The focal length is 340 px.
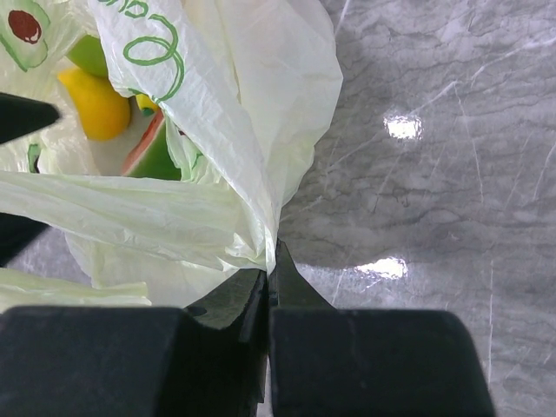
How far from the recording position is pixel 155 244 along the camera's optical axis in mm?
157

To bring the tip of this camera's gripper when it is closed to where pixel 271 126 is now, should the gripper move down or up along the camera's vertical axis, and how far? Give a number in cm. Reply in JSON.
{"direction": "up", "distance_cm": 5.6}

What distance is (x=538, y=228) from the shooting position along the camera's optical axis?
6.83 inches

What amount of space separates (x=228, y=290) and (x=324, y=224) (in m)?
0.15

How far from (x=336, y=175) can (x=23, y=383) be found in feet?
0.70

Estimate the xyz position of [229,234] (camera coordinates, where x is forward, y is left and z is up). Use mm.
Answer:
(153, 25, -13)

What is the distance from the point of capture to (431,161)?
199 millimetres

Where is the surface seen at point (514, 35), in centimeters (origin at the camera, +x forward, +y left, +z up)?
(17.3, -11.8, 8.8)

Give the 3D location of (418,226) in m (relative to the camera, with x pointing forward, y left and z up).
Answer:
(0.205, -0.080, -0.012)

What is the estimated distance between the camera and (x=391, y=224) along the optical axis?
0.21 m

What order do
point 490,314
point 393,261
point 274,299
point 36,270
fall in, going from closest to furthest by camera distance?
1. point 274,299
2. point 490,314
3. point 393,261
4. point 36,270

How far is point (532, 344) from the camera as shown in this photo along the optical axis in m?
0.18

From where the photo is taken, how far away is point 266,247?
131mm

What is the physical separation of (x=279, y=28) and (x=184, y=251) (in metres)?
0.12

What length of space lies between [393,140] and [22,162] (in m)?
0.29

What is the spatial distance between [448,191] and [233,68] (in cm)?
13.5

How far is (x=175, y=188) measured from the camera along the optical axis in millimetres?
152

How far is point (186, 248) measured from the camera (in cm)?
15.8

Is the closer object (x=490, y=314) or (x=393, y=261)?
(x=490, y=314)

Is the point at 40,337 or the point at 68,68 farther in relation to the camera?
the point at 68,68

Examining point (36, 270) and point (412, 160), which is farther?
point (36, 270)

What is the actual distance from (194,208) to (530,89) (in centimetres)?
17.7

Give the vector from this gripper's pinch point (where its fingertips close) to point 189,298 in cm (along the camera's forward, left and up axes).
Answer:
(4.5, 4.9, -3.4)

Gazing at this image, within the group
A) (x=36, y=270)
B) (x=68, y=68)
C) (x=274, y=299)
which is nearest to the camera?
(x=274, y=299)

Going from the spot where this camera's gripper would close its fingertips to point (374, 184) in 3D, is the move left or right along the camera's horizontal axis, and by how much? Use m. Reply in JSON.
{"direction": "right", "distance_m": 0.063}

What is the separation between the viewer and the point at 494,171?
0.598 feet

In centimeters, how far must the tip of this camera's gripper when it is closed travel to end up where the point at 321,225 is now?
9.6
